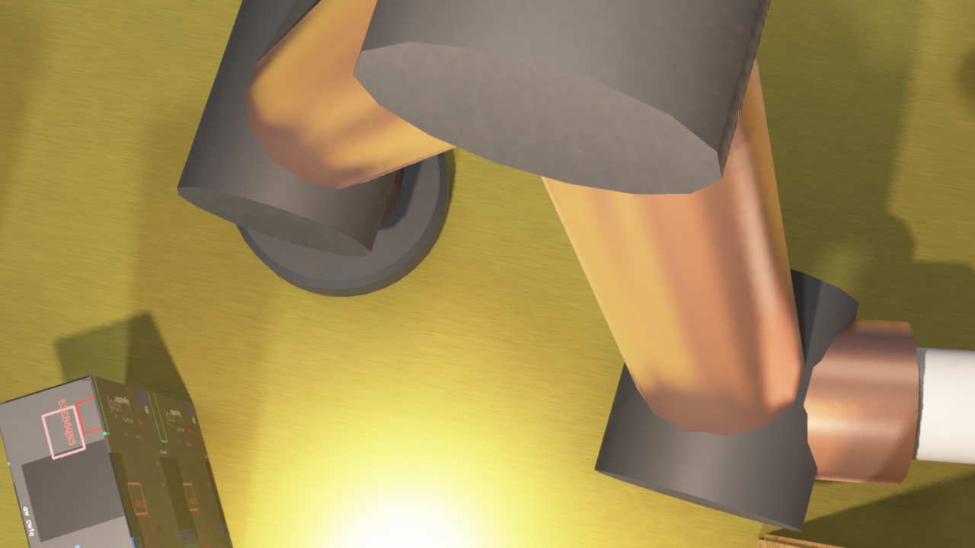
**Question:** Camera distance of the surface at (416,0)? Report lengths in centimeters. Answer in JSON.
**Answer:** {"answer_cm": 25.9}

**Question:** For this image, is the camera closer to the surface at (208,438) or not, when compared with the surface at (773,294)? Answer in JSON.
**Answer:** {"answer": false}

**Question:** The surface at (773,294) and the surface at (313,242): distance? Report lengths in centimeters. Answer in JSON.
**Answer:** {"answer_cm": 23.3}

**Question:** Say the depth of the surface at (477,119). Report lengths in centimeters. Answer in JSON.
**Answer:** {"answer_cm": 29.5}

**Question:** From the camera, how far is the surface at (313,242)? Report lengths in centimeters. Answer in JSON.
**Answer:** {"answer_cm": 56.3}

